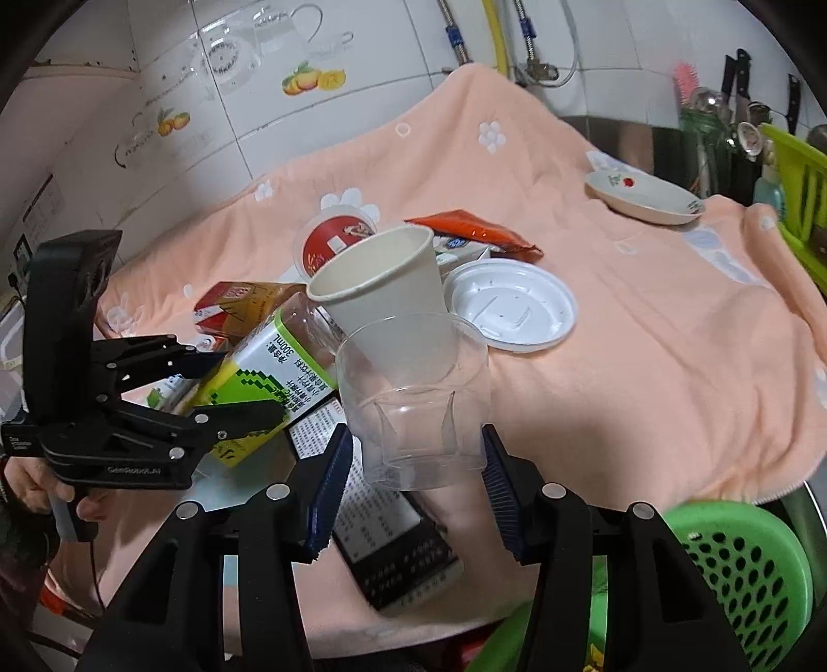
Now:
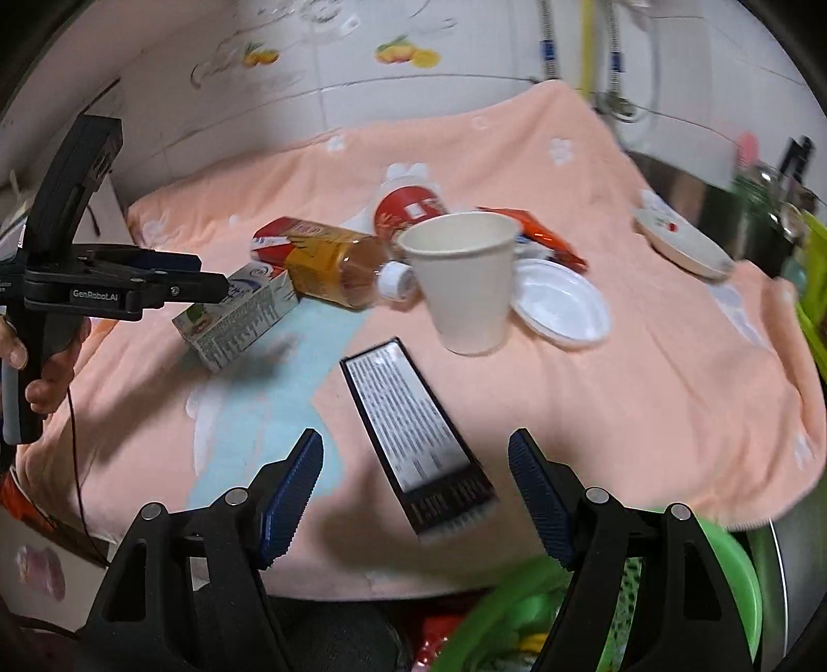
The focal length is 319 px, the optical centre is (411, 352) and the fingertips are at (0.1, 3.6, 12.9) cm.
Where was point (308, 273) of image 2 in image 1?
[243, 339]
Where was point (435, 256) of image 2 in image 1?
[340, 297]
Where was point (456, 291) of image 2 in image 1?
[376, 330]
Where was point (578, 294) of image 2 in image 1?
[534, 287]
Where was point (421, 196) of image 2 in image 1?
[345, 225]
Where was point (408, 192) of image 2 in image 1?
[332, 224]
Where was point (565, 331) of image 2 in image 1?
[524, 334]
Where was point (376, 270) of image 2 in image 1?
[305, 321]
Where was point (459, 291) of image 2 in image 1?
[379, 329]
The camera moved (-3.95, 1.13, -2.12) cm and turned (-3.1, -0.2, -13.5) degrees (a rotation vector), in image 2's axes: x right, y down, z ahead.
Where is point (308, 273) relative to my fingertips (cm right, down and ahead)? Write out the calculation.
In image 1: (243, 339)
Lens distortion: too large to triangulate
Estimated depth ≈ 25.2 cm
Right of the camera ≈ -8.7 cm
Down from the camera ≈ -6.6 cm
Offset = (right, down, depth) − fingertips = (-8.7, -6.6, 25.2) − (0.1, 3.6, 12.9) = (-8.8, -10.2, 12.3) cm
Between the fingers? no
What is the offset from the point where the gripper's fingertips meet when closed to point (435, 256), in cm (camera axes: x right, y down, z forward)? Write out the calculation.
In image 1: (340, 297)
Lens distortion: small
With the camera's turn undone = (340, 297) rotated by (3.1, 0.2, 13.5) degrees = (357, 264)
Shift in x = 357 − 435 = -78 px
Pixels from centre = 357 − 411 = -54 px
Depth = (focal length × move right − pixels from centre × move ahead) / shift = (319 × (-3.95) − (-54) × (-2.12)) / (-78) = (-1260.05 − 114.48) / (-78) = -1374.53 / (-78) = 17.6 cm
Right of the camera ≈ 1.4 cm
Down from the camera ≈ -5.5 cm
Offset = (right, down, depth) − fingertips = (1.4, -5.5, 17.6) − (0.1, 3.6, 12.9) = (1.3, -9.1, 4.7) cm
Between the fingers? no
